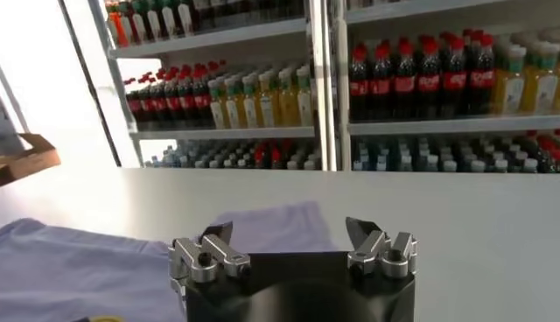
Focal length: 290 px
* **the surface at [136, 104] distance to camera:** 1.28 m.
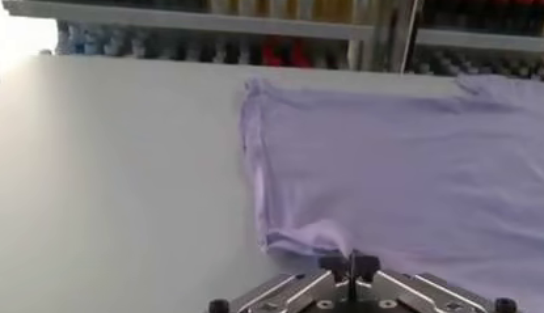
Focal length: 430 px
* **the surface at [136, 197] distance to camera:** 0.37 m.
